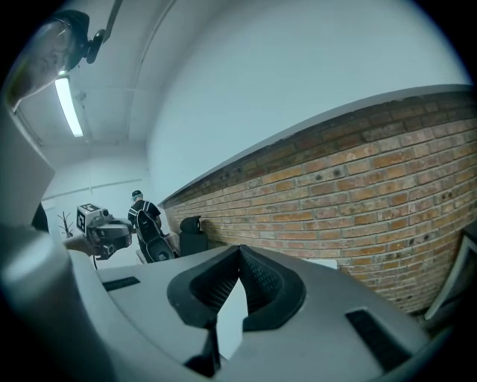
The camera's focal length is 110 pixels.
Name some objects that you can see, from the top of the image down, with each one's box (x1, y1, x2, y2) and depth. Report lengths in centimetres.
1. black office chair: [136, 210, 174, 263]; 134.2 cm
2. black office chair: [180, 216, 209, 257]; 102.0 cm

